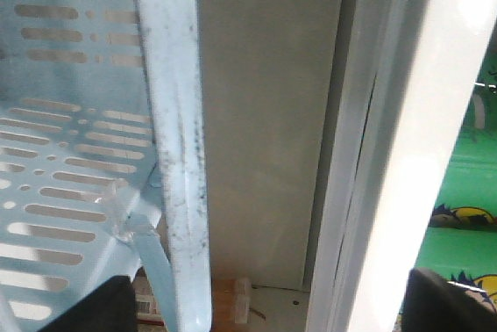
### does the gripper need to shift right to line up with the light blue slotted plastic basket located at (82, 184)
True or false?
False.

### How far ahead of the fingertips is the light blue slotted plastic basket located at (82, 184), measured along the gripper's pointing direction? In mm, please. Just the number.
170

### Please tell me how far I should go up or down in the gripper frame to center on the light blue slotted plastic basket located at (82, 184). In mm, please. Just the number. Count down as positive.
28

